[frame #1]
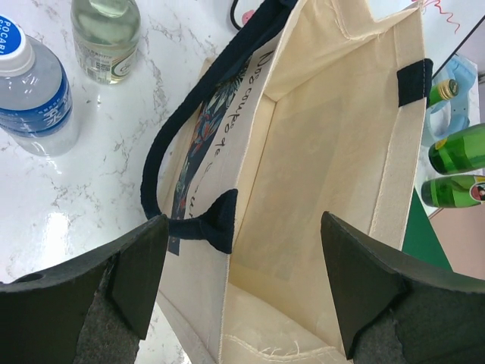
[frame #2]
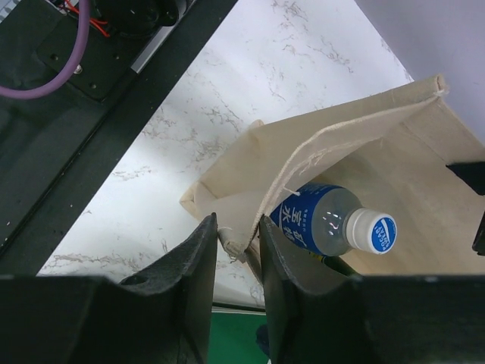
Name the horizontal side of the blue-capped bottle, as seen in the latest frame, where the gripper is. Left
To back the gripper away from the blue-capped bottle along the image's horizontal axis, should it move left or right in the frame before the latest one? Right
